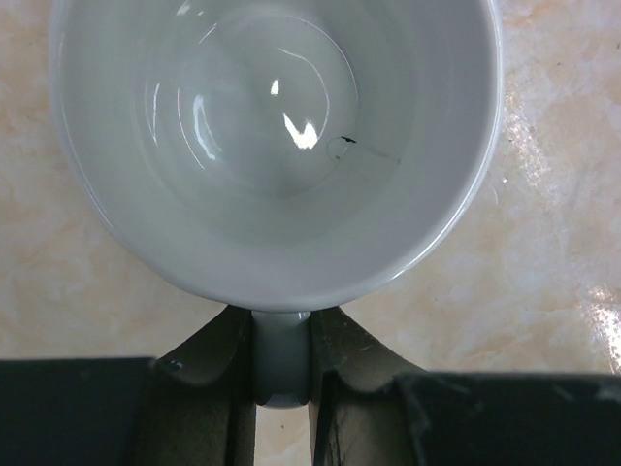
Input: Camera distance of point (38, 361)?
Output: Close to 3.3 centimeters.
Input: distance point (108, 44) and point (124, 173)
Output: Roughly 2.8 centimeters in a straight line.
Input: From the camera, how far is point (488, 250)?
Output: I'd estimate 19.5 centimeters.
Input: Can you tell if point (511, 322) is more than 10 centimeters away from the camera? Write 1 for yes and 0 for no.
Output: 1
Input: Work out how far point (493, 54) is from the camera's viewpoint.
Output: I'd say 8.1 centimeters.
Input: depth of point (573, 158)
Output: Maybe 18.8 centimeters.
